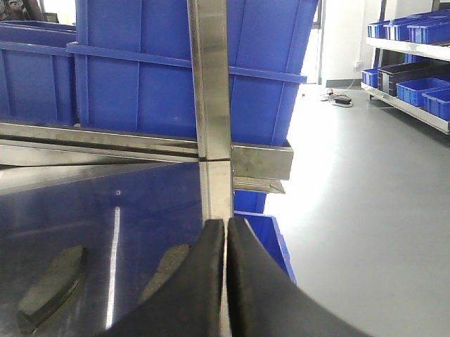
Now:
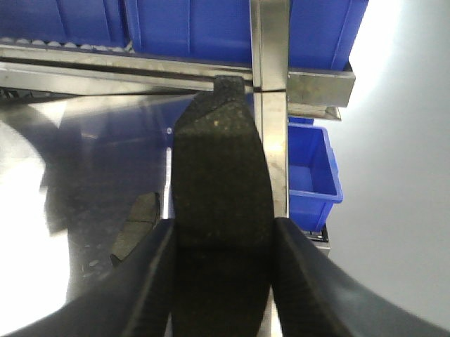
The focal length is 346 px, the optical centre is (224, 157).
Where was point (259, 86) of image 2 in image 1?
[205, 156]
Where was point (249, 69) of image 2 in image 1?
[195, 141]
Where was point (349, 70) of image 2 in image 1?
[288, 146]
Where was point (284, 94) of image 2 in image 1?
[228, 162]
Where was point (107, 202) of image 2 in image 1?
[24, 260]
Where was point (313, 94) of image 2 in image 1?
[257, 167]
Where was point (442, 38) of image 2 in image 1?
[371, 148]
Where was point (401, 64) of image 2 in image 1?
[339, 169]
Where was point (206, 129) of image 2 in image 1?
moved
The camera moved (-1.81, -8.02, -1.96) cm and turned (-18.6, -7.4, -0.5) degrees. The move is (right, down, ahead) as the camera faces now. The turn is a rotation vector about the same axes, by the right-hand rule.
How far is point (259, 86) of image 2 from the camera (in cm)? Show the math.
Same point in image 1: (205, 156)
Lens distortion: small
Corrected for the turn = (205, 156) rotated by (18.6, 7.4, 0.5) degrees = (251, 39)
Parallax in y = 39 − 86 = -47 px
Pixels from centre = 39 − 157 = -118 px
Depth = (focal length × move down − pixels from centre × move ahead) ÷ parallax = (346 × (-8.02) − (-118) × (-1.96)) ÷ (-47) = (-2774.92 − 231.28) ÷ (-47) = -3006.2 ÷ (-47) = 64.0 cm
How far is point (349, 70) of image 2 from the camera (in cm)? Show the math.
Same point in image 1: (288, 146)
Lens distortion: small
Corrected for the turn = (288, 146) rotated by (18.6, 7.4, 0.5) degrees = (343, 26)
Parallax in y = 26 − 70 = -44 px
Pixels from centre = 26 − 157 = -131 px
Depth = (focal length × move down − pixels from centre × move ahead) ÷ parallax = (346 × (-8.02) − (-131) × (-1.96)) ÷ (-44) = (-2774.92 − 256.76) ÷ (-44) = -3031.68 ÷ (-44) = 68.9 cm
